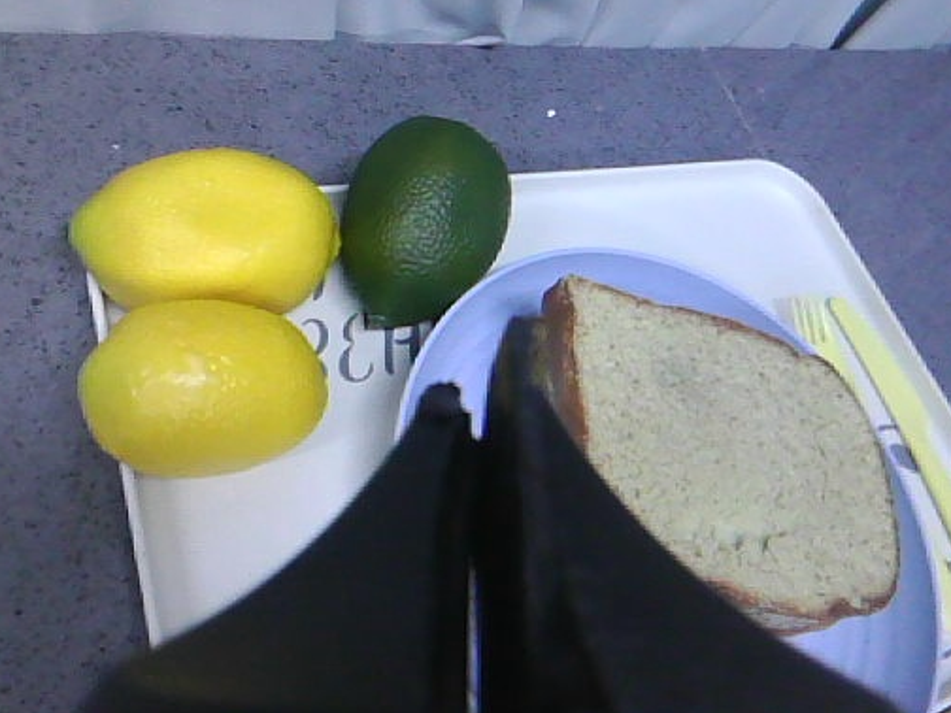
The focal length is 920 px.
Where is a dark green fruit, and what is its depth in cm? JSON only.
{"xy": [427, 214], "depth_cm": 33.7}
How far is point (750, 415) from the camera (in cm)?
34.2
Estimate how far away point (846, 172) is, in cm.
55.8
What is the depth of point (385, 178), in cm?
34.5
